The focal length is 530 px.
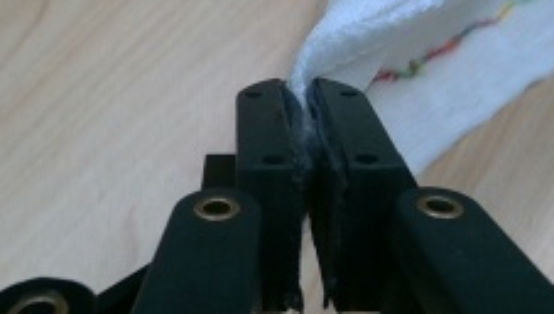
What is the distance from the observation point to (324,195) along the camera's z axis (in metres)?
0.09

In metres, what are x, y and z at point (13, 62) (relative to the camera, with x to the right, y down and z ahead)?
(-0.102, -0.037, 0.201)

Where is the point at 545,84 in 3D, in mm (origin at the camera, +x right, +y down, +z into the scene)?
(96, -26, 192)

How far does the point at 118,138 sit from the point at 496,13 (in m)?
0.15

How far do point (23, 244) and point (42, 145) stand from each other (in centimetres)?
3.6

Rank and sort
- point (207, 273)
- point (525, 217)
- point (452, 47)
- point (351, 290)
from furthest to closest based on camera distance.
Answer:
point (452, 47)
point (525, 217)
point (351, 290)
point (207, 273)

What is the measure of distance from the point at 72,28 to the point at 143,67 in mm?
38

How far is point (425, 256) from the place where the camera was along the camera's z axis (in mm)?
68

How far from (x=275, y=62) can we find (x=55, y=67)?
0.08 metres

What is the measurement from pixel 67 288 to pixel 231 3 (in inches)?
6.61

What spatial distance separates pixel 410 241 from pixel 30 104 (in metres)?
0.16

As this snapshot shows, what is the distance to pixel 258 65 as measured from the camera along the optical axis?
0.20m

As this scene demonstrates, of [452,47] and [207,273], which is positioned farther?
[452,47]

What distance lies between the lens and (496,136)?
0.18 metres

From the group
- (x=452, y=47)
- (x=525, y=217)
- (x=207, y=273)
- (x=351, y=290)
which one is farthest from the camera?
(x=452, y=47)

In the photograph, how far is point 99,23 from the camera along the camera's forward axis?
21.0 centimetres

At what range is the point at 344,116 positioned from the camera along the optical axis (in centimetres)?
9.8

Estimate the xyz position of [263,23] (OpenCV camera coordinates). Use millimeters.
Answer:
(-6, -53, 208)

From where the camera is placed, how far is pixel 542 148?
17.9 centimetres

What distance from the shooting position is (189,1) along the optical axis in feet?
0.70

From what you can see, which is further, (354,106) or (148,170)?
(148,170)

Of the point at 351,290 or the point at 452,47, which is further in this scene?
the point at 452,47

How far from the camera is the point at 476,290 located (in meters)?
0.06
